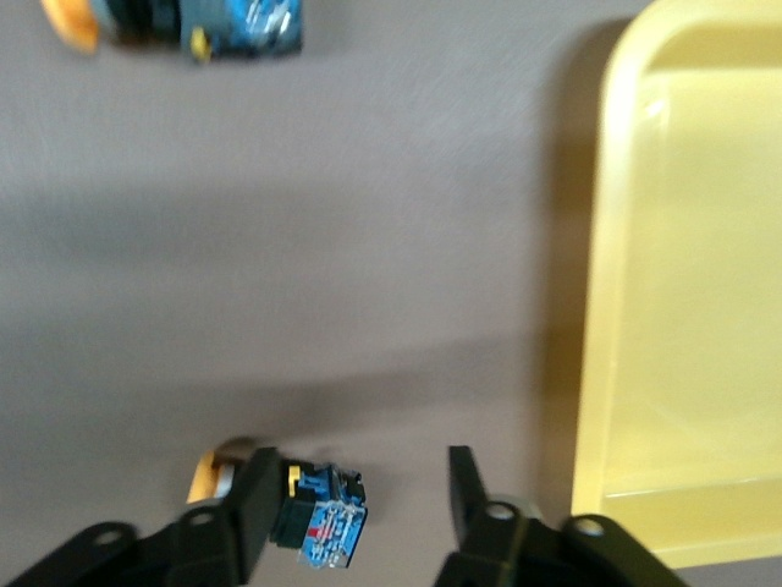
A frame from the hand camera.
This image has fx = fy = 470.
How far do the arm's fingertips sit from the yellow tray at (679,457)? 19.5 cm
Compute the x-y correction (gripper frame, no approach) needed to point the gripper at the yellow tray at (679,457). 16.9 cm right, then 4.1 cm down
